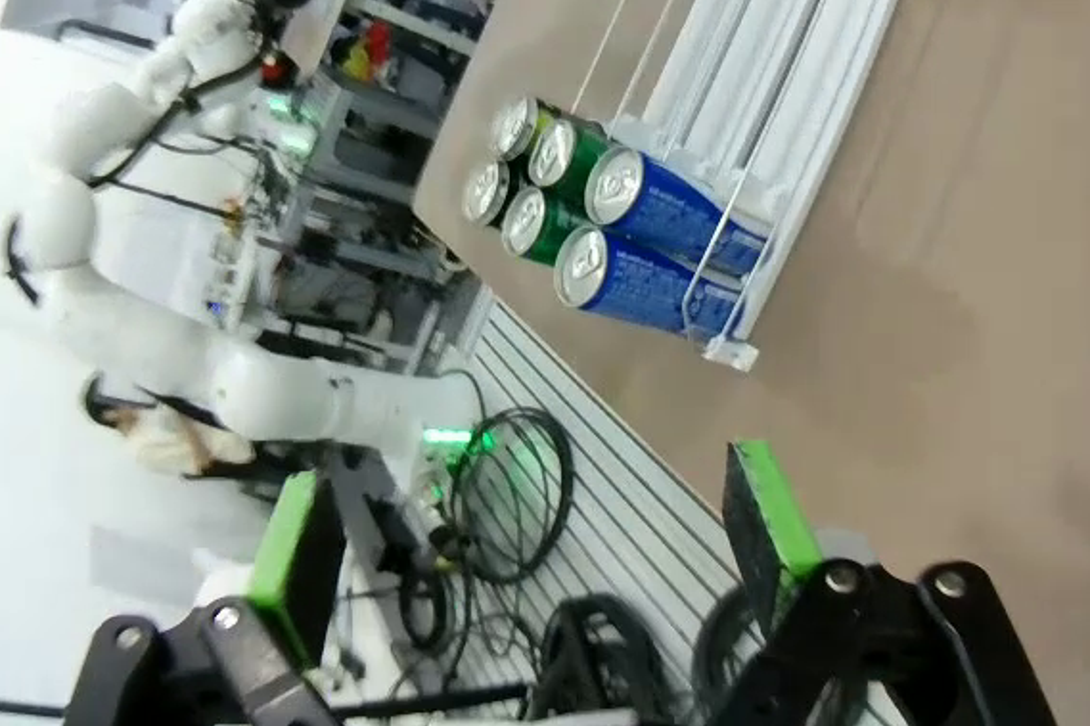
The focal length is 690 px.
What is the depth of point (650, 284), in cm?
42.7
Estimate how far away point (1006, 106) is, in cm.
35.5
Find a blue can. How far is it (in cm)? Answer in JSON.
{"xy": [635, 196], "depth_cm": 40.1}
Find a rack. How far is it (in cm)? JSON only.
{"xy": [746, 110], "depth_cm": 52.7}
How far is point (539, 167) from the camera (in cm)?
49.5
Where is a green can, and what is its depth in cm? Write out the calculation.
Location: (567, 152)
Opposite edges: (550, 195), (581, 124)
Apparent size = √((581 - 550)² + (195 - 124)²) = 77 px
Physical size ≈ 5.4 cm
Distance from the camera = focal length × physical size / apparent size = 690 × 5.4 / 77 = 48.4 cm
